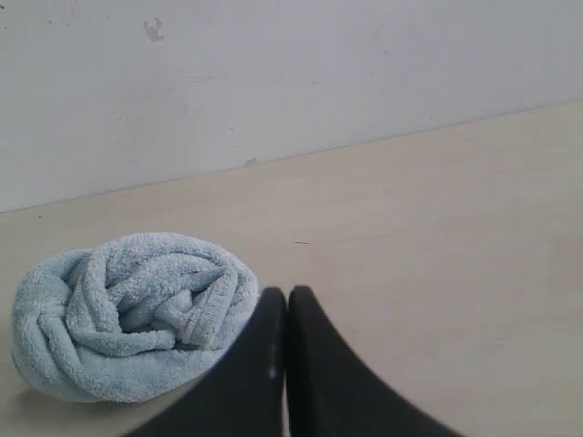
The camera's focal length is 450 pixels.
The surface at x=321, y=144 is at a depth of 0.684 meters.
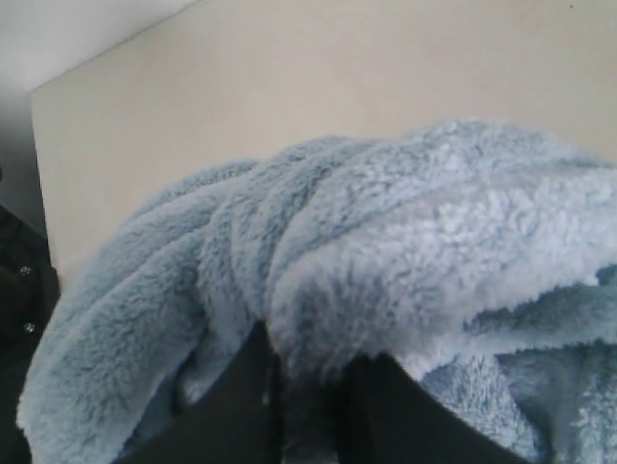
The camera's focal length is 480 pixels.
The surface at x=407, y=442 is at a depth of 0.066 meters.
